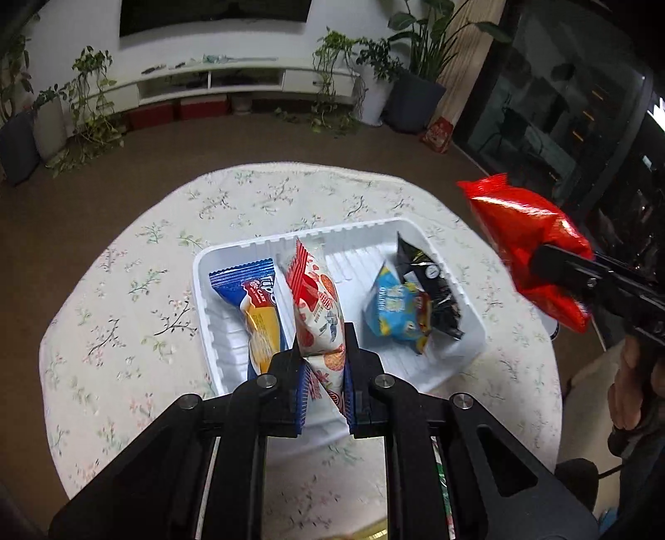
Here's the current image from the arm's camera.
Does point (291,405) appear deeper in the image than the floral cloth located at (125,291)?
no
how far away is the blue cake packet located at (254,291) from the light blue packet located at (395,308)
13.5 cm
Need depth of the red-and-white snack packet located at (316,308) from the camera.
9.0 cm
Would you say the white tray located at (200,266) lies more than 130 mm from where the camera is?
yes
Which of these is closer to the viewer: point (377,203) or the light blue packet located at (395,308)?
the light blue packet located at (395,308)
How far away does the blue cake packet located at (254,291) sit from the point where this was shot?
23.6 cm
